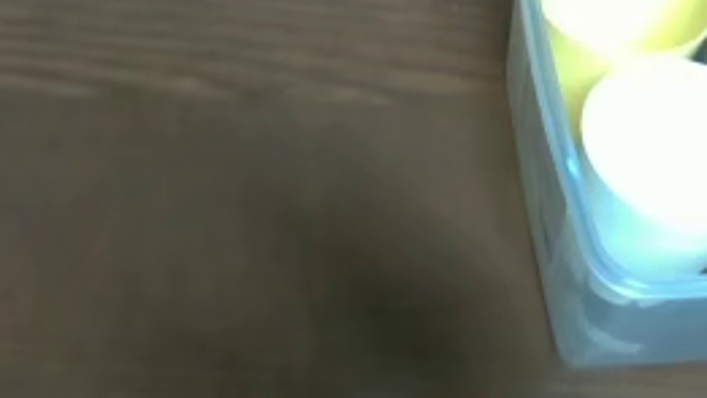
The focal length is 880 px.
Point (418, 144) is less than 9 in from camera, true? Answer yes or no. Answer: no
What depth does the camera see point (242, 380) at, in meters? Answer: Its depth is about 0.352 m.
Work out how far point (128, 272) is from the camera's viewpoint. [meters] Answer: Around 0.377 m.
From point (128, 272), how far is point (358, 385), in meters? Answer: 0.108 m or so.
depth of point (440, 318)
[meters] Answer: Roughly 0.366 m.
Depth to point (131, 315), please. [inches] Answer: It's about 14.4 in away.
